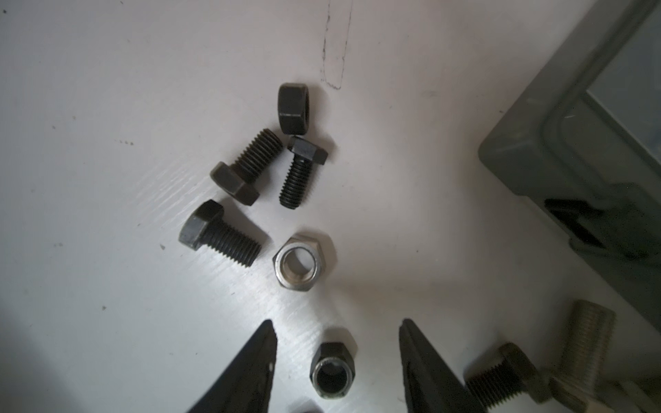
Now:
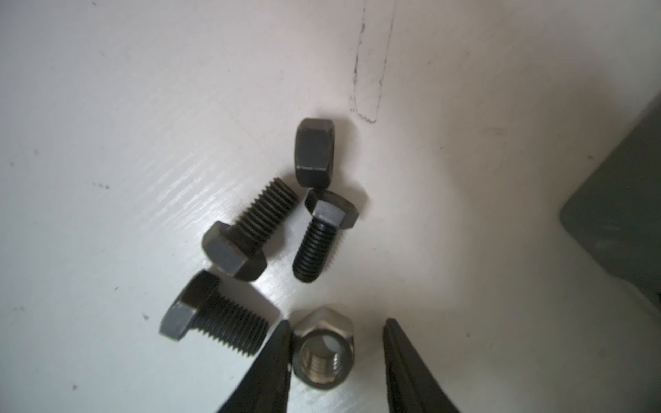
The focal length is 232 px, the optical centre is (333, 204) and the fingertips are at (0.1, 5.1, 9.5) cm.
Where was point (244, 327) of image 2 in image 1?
[241, 243]
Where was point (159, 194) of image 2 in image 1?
[173, 147]
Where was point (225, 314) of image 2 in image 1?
[227, 232]
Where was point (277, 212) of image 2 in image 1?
[267, 152]
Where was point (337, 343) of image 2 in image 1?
[309, 256]
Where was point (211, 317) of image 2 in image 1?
[217, 233]
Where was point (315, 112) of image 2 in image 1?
[294, 80]
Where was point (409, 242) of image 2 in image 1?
[369, 179]
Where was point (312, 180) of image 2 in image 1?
[291, 127]
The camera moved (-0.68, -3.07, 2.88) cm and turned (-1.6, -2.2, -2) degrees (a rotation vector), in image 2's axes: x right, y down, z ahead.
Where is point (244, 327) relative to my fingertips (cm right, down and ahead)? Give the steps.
Match in image 1: (241, 243)
Lens distortion: small
With the camera's turn undone = (241, 243) rotated by (1.6, 2.2, 2) degrees = (250, 233)
Shift in y = 233 - 327 = -94 px
Pixels from centre = 233 - 204 = 29 px
Depth = (focal length × move down - pixels from centre × move ahead) / shift = (232 × (-3.07) - 29 × 2.88) / (-94) = (-712.24 - 83.52) / (-94) = -795.76 / (-94) = 8.5 cm
Right of the camera ≈ -3.3 cm
Down from the camera ≈ 4.2 cm
From the fingertips = (right, down, depth) - fingertips = (-3.3, 4.2, 8.5) - (0.1, 5.1, 9.5) = (-3.4, -0.9, -1.0) cm
Between the fingers? maybe
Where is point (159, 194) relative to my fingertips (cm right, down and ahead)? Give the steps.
Match in image 1: (173, 147)
Lens distortion: small
With the camera's turn undone = (173, 147) rotated by (1.6, 2.2, 2) degrees = (187, 136)
Shift in y = 136 - 194 = -58 px
Pixels from centre = 136 - 204 = -68 px
Depth = (focal length × move down - pixels from centre × move ahead) / shift = (232 × (-3.07) - (-68) × 2.88) / (-58) = (-712.24 - (-195.84)) / (-58) = -516.4 / (-58) = 8.9 cm
Right of the camera = (x - centre x) × depth / focal length = (159 - 333) × 8.9 / 232 = -6.7 cm
Down from the camera = (y - centre y) × depth / focal length = (194 - 204) × 8.9 / 232 = -0.4 cm
From the fingertips = (right, down, depth) - fingertips = (-6.7, -0.4, 8.9) - (0.1, 5.1, 9.5) = (-6.8, -5.5, -0.6) cm
Between the fingers? no
